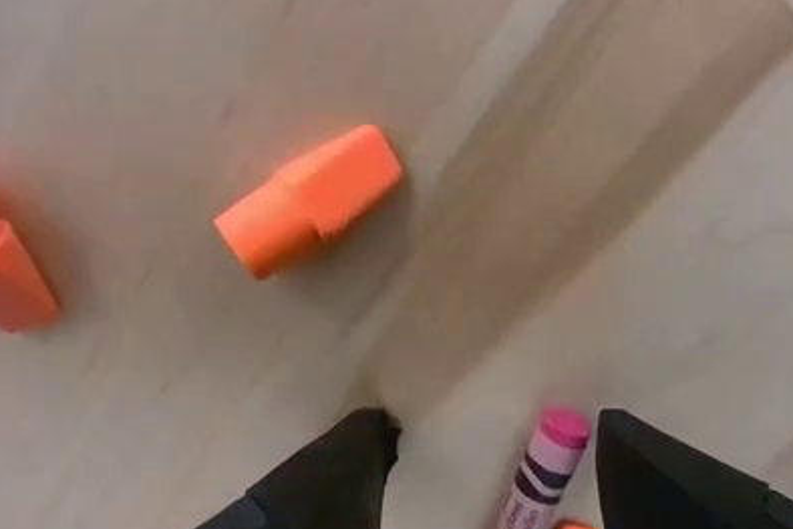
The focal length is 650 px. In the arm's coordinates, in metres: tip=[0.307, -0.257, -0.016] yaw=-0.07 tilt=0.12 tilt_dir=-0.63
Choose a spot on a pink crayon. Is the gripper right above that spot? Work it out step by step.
Pink crayon: pixel (516, 527)
Where the gripper would land: (495, 444)
Error right in the image ~ 0.003 m
Error up in the image ~ -0.013 m
Image right, in the arm's axes = (cos(yaw), sin(yaw)) = (cos(-0.07), sin(-0.07)) = (0.998, -0.070)
Image up, in the arm's axes = (-sin(yaw), cos(yaw)) = (0.070, 0.998)
Move = error right * image right + error up * image up = 0.003 * (0.998, -0.070) + (-0.013) * (0.070, 0.998) = (0.002, -0.013) m
Target = tip + move = (0.307, -0.257) + (0.002, -0.013) = (0.309, -0.270) m
Distance to move = sqrt(0.002**2 + (-0.013)**2) = 0.013 m
Lined up (within 0.02 m)? 0.013 < 0.02, so yes
